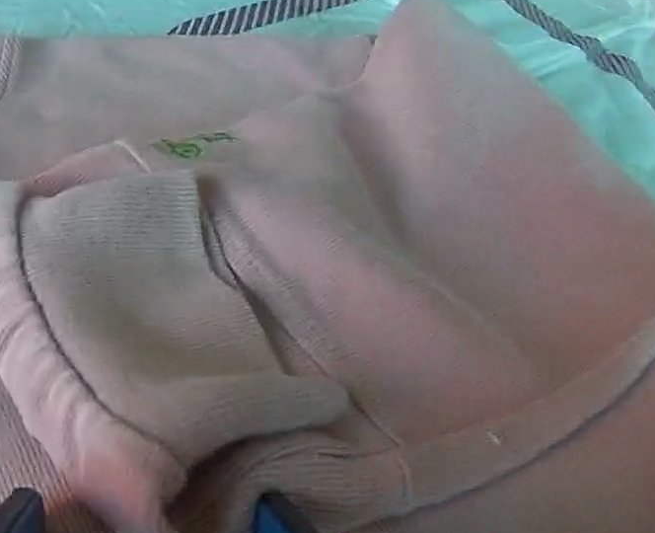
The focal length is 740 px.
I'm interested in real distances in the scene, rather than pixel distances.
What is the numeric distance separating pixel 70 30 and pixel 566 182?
231mm

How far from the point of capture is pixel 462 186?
26.4cm

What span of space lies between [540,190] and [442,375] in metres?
0.10

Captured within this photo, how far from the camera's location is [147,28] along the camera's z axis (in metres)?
0.33

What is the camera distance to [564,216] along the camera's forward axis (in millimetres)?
258

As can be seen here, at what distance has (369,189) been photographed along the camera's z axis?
255 mm

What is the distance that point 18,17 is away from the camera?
32.5 centimetres

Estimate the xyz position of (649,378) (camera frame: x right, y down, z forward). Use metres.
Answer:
(0.106, 0.033, 0.221)

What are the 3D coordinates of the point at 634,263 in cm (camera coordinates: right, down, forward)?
(11.0, -0.3, 24.5)

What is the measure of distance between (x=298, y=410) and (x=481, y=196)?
0.13 metres

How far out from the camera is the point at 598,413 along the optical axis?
206 millimetres

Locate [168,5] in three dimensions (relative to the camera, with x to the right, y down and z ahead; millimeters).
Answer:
(-76, -134, 353)

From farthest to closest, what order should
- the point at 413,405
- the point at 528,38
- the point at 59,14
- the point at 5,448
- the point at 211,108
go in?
the point at 528,38
the point at 59,14
the point at 211,108
the point at 413,405
the point at 5,448

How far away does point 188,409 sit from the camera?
0.15 meters

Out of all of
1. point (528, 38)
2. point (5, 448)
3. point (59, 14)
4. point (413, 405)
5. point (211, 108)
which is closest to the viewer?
point (5, 448)

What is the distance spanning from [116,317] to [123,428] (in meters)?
0.04

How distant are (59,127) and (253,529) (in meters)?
0.17

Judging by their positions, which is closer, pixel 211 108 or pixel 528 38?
pixel 211 108

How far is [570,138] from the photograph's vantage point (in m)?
0.28

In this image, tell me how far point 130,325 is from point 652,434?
0.510ft

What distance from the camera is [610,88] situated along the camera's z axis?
1.236 ft

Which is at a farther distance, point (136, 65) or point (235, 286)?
point (136, 65)
